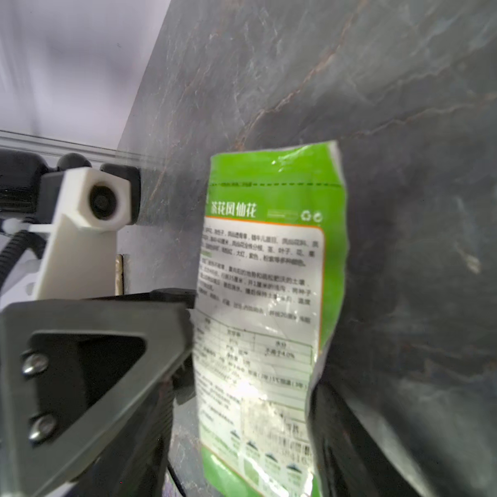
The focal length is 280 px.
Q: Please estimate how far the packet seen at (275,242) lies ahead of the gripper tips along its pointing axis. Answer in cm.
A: 1.4 cm
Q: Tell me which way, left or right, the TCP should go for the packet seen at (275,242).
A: right
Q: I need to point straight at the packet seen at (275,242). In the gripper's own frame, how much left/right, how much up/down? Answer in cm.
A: right by 1.0 cm; up by 4.9 cm
